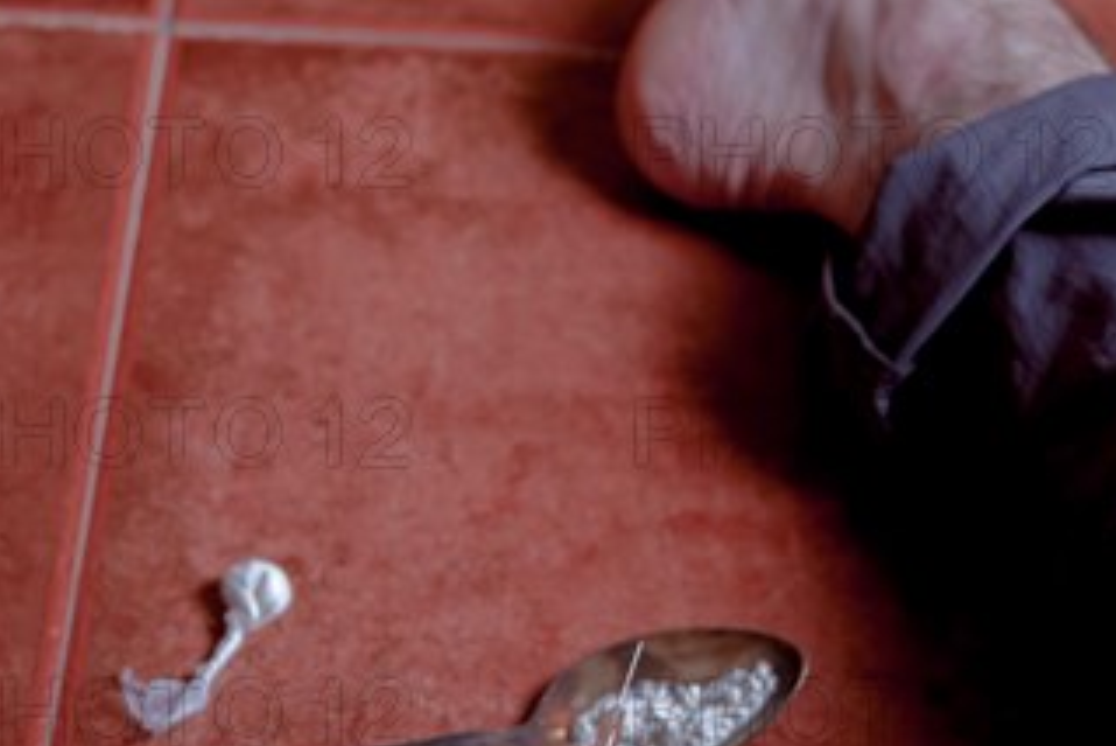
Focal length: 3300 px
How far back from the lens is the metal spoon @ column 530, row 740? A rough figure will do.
770mm
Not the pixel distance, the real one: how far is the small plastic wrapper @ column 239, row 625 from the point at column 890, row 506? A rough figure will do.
164mm
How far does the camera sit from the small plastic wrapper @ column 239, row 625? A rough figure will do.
786mm
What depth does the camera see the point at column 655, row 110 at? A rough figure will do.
858mm
